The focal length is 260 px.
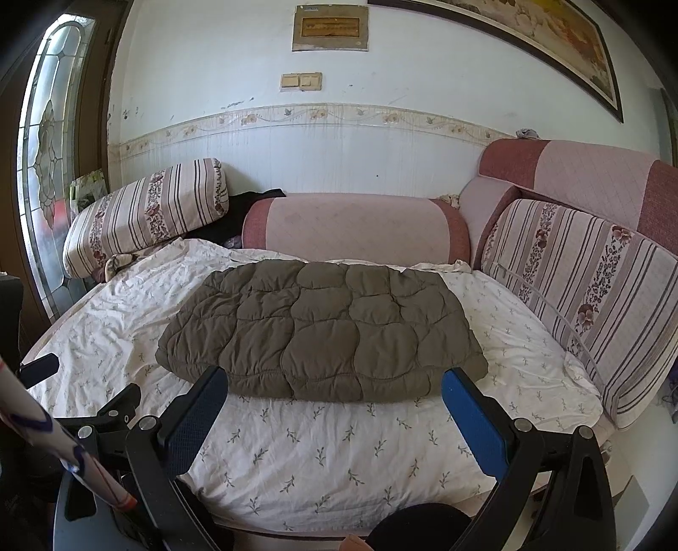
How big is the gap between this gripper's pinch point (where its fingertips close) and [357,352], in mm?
244

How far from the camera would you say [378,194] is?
105.1 centimetres

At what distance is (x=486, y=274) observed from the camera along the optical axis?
0.80 m

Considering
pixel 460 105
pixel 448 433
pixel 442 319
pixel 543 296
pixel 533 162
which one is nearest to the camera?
pixel 448 433

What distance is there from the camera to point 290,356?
13.74 inches

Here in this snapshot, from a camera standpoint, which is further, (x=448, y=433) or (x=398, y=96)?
(x=398, y=96)

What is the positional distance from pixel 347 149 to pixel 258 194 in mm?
409

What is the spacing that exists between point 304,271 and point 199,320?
0.750ft

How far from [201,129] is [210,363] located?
1092mm

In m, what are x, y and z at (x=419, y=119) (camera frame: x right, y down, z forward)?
(0.357, -0.737, 0.891)

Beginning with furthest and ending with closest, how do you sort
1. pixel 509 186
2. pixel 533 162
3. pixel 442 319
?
pixel 509 186, pixel 533 162, pixel 442 319

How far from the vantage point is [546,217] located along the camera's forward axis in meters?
0.54

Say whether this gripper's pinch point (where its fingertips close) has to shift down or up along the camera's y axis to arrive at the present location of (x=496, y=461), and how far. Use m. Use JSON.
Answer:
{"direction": "down", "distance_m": 0.018}

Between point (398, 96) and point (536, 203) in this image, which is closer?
point (536, 203)

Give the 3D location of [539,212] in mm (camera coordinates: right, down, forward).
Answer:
(600, -234, 566)

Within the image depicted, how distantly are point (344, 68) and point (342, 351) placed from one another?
3.637ft

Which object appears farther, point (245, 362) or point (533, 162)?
point (533, 162)

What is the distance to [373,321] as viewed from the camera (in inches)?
16.36

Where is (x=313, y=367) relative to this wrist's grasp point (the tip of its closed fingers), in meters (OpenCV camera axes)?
(-0.030, 0.065, 0.213)

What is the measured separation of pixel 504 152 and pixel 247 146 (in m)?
1.07

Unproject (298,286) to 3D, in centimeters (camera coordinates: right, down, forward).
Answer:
(-6.9, -1.2, 49.6)

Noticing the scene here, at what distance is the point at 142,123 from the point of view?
0.84m

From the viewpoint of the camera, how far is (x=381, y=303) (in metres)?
0.46

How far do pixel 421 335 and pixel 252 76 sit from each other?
118.8 centimetres

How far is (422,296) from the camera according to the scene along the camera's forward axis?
0.49 metres

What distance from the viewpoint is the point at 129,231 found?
0.70 m

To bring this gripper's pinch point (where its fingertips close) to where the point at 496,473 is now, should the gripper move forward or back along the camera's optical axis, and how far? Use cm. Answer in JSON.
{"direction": "back", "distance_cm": 7.2}
